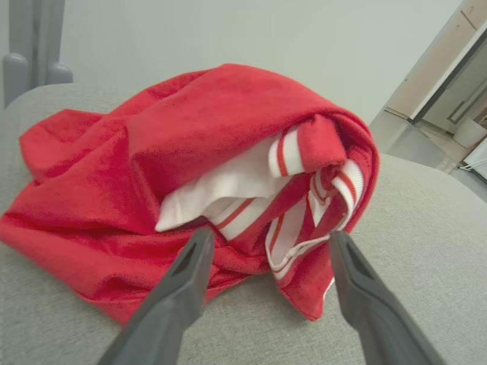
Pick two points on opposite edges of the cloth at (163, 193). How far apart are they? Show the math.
Actual span ≈ 20.8 cm
Endpoints: (17, 196), (372, 190)
Apparent span = sqrt((372 - 17)^2 + (196 - 190)^2) = 355 px
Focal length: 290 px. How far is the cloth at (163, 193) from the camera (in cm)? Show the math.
Distance = focal length * actual span / apparent span = 290 * 20.8 / 355 = 17.0 cm
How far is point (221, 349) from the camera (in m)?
0.16
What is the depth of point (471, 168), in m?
3.13
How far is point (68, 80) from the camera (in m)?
0.55
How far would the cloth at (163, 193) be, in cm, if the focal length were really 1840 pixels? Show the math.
Distance = focal length * actual span / apparent span = 1840 * 20.8 / 355 = 107.8 cm
